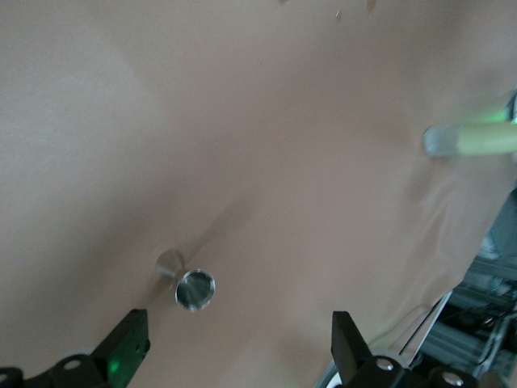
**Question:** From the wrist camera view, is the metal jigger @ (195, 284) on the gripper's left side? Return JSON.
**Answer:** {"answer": true}

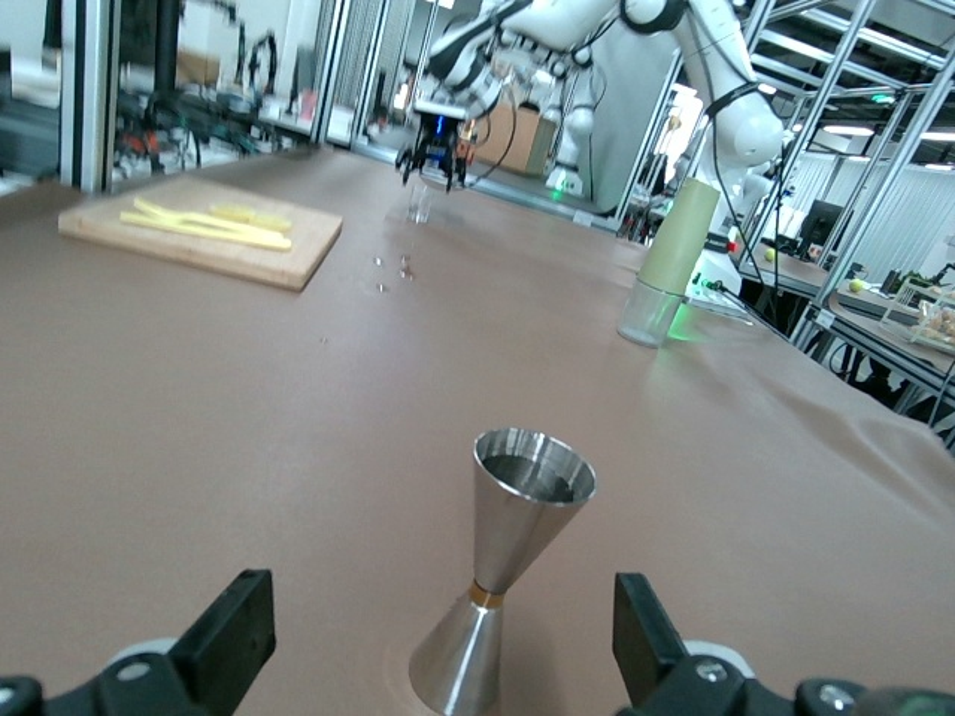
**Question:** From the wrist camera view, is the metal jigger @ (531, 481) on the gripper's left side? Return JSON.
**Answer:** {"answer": false}

